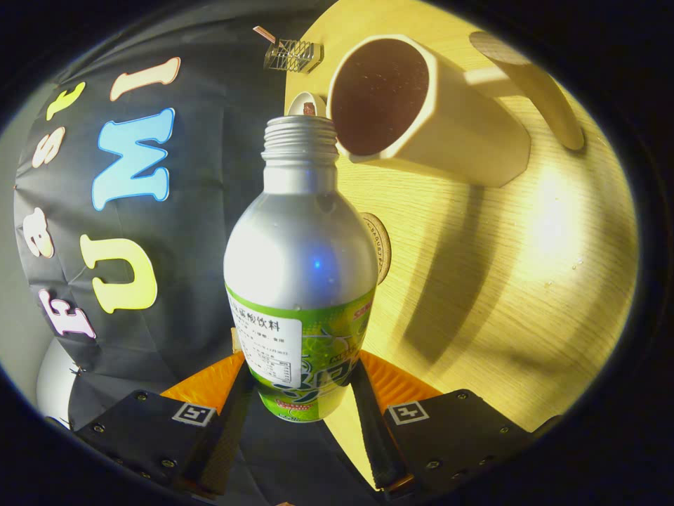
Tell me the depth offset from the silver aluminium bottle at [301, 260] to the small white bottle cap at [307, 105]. 29.1 centimetres
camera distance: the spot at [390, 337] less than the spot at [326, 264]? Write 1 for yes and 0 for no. 0
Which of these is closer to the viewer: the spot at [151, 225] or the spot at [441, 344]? the spot at [441, 344]
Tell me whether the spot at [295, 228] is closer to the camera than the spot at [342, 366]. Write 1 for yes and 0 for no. 1
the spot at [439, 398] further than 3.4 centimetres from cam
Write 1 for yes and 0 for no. 1
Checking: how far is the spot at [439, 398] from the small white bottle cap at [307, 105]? 50.2 centimetres
